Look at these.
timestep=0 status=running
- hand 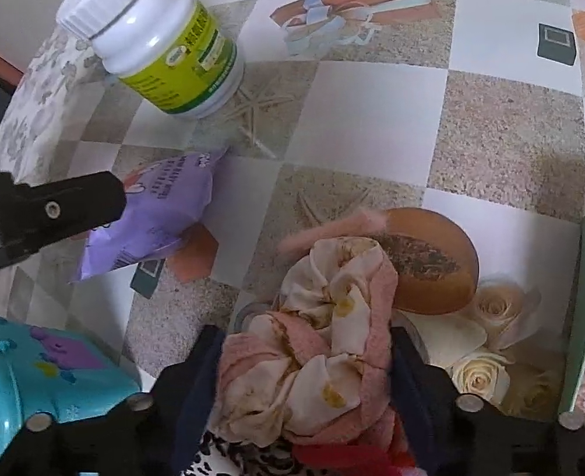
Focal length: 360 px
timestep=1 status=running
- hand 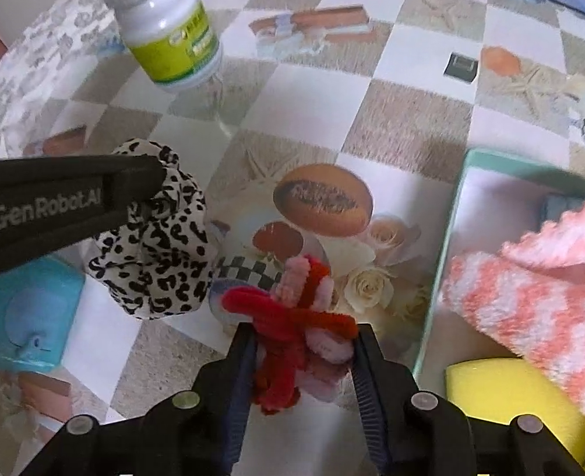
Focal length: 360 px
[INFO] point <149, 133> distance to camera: 23.1 centimetres
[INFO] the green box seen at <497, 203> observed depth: 15.8 centimetres
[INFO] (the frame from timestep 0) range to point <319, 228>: 14.8 centimetres
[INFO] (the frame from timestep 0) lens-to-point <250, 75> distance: 18.9 centimetres
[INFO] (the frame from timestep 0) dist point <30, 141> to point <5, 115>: 20.6 centimetres
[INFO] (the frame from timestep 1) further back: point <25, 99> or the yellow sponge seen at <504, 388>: point <25, 99>
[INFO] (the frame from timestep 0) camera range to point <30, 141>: 31.9 centimetres
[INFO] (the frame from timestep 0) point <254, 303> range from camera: 15.3 centimetres
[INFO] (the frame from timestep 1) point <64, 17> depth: 37.7 centimetres
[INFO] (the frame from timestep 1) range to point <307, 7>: 24.8 centimetres
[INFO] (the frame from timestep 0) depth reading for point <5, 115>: 41.4 centimetres
